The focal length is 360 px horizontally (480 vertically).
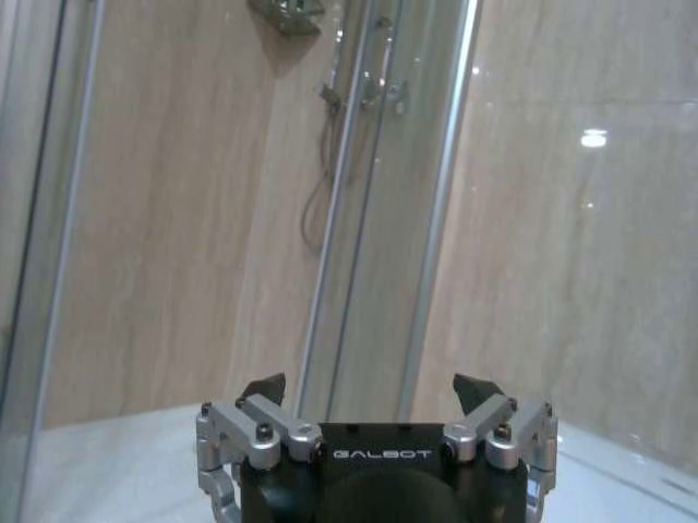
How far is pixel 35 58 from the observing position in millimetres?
921

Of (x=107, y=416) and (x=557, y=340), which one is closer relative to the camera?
(x=557, y=340)

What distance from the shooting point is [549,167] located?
928 mm

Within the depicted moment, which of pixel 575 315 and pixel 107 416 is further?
pixel 107 416

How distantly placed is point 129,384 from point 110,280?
29.2cm

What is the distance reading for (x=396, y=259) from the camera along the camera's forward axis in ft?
3.74

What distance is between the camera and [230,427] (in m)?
0.14

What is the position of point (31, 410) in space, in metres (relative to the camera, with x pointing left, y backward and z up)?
(0.599, -0.665, -0.203)

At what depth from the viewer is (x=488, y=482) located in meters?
0.12

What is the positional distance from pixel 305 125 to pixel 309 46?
0.875ft

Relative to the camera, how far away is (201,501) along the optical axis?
1044mm

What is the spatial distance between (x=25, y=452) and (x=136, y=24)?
37.41 inches

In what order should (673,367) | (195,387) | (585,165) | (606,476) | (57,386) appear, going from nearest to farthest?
1. (606,476)
2. (673,367)
3. (585,165)
4. (57,386)
5. (195,387)

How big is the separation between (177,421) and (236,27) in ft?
3.85

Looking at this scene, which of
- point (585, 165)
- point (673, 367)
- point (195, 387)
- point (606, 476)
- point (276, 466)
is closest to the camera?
point (276, 466)

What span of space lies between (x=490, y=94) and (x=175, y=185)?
108.2 cm

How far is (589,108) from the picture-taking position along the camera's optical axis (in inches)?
35.08

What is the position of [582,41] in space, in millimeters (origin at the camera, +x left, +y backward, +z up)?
(-599, -913, 434)

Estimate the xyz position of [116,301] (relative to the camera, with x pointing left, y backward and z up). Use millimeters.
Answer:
(780, -1176, -88)

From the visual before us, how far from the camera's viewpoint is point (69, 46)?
68.5 centimetres

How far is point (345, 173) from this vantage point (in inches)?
29.73

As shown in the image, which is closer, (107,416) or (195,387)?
(107,416)

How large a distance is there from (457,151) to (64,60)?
0.96m
